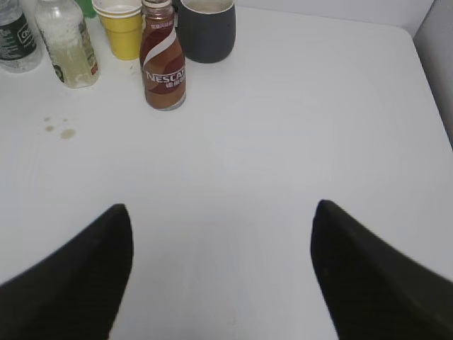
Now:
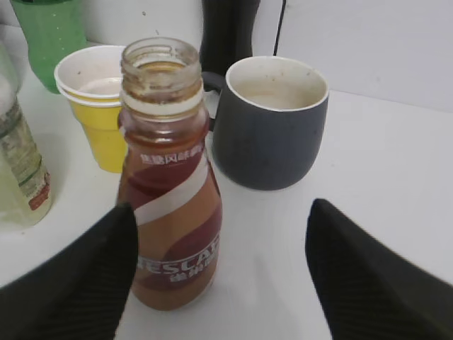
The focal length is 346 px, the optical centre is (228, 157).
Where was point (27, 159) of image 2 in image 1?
[89, 46]
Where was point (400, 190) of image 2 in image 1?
[281, 58]
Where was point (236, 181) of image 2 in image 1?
[193, 59]
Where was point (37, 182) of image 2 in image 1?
[93, 59]
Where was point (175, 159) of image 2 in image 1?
[164, 26]
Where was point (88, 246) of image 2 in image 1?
on the gripper
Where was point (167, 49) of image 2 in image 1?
out of view
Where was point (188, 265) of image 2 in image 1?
[173, 78]
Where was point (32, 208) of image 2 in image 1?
[92, 73]
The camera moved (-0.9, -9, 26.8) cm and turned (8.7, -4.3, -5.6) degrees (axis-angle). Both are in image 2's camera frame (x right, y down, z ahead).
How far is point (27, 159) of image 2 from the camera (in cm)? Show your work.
Same point in image 1: (89, 46)
Lens distortion: small
Without the rotation = (89, 46) rotated by (-8.7, 4.3, 5.6) degrees = (131, 93)
Parallax in x = 131 − 27 = 104 px
Pixels from centre = 131 − 228 = -97 px
Depth = (focal length × move right − pixels from centre × move ahead) ÷ parallax = (346 × (-0.9) − (-97) × 26.8) ÷ 104 = (-311.4 − (-2599.6)) ÷ 104 = 2288.2 ÷ 104 = 22.0 cm
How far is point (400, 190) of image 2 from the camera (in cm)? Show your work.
Same point in image 1: (281, 58)
Lens distortion: small
Without the rotation = (281, 58) rotated by (-8.7, 4.3, 5.6) degrees = (313, 119)
Parallax in x = 313 − 400 = -87 px
Pixels from centre = 313 − 228 = 85 px
Depth = (focal length × move right − pixels from centre × move ahead) ÷ parallax = (346 × (-0.9) − 85 × 26.8) ÷ (-87) = (-311.4 − 2278) ÷ (-87) = -2589.4 ÷ (-87) = 29.8 cm
